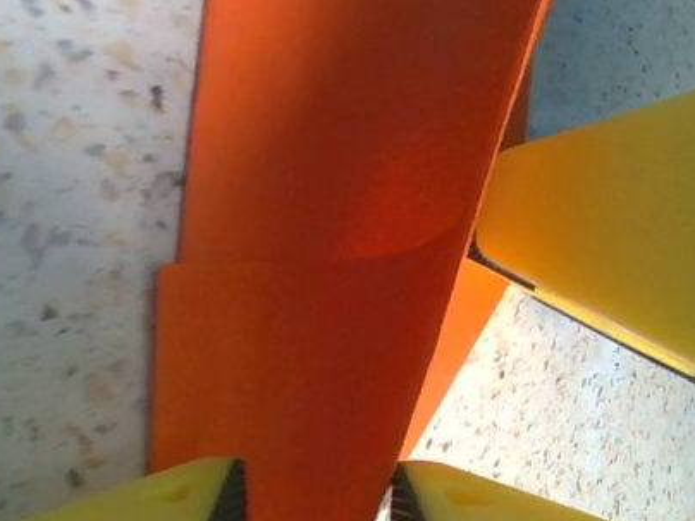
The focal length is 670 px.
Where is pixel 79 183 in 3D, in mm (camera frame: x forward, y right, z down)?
(85, -35, -10)

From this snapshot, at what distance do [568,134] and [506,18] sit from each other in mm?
39

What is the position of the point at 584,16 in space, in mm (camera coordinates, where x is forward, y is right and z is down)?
(182, 64, -66)

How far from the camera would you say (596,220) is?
0.084 metres

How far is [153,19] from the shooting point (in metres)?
0.091

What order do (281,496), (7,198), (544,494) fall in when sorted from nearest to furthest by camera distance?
(7,198) < (281,496) < (544,494)

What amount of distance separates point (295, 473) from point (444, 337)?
0.180 ft

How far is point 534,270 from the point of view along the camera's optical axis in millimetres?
94

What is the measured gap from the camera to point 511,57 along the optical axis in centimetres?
11.8

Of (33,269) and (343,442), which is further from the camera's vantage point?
(343,442)

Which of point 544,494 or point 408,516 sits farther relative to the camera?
point 544,494

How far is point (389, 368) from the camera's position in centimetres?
10.5

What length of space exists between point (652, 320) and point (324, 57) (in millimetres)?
60

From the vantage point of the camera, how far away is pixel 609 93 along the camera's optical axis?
0.644 feet

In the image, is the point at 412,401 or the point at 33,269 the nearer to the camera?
the point at 33,269

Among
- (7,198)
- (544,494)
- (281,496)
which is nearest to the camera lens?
(7,198)

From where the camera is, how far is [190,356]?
0.096m

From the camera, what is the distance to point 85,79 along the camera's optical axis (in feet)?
0.276

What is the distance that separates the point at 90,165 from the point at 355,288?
0.143 ft

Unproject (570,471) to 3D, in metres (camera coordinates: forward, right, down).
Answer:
(0.198, 0.064, 0.061)

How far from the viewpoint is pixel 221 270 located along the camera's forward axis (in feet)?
0.322

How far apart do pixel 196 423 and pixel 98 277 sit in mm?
26
